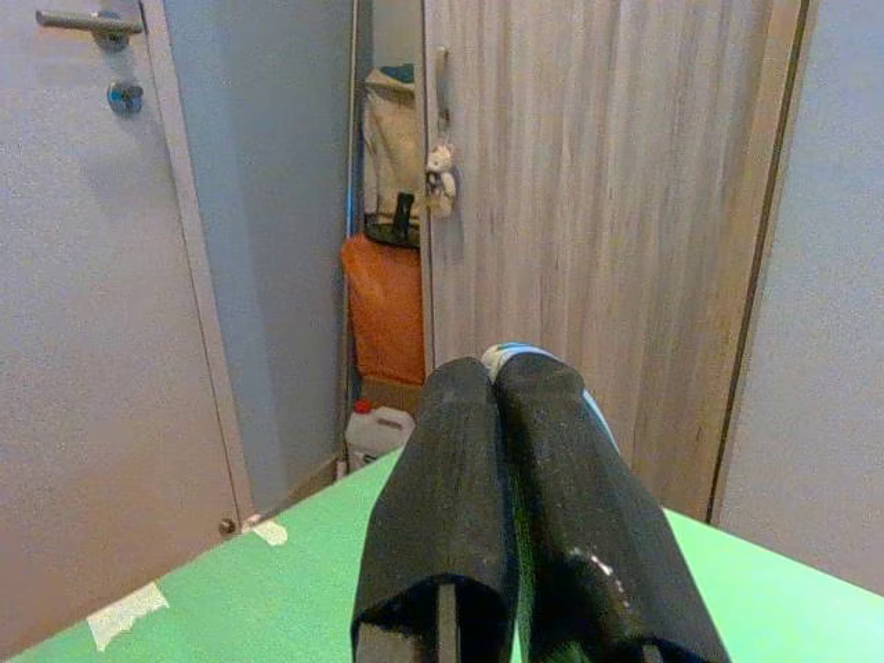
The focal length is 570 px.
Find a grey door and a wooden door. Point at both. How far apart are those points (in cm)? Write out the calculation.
Grey door: at (97, 278), depth ≈ 77.0 cm
Wooden door: at (608, 207), depth ≈ 80.2 cm
Difference across the image ≈ 71.9 cm
Depth difference = 80.2 - 77.0 = 3.2 cm
Straight-line distance = sqrt(difference across the image^2 + depth difference^2) = sqrt(71.9^2 + 3.2^2) = 72.0 cm
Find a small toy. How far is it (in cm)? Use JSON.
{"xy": [442, 176], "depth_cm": 86.5}
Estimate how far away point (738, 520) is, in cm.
73.3
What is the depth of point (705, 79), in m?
0.697
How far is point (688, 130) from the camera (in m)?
0.725
